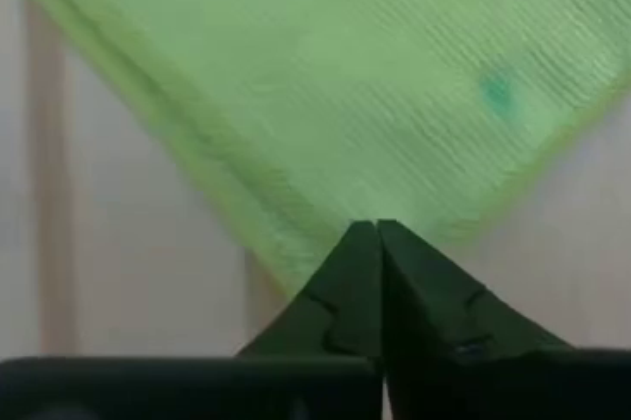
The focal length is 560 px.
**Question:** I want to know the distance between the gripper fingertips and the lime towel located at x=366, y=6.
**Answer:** 5.1 cm

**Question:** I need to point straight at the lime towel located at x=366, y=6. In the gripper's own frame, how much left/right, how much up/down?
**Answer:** 0.1 cm right / 4.1 cm up

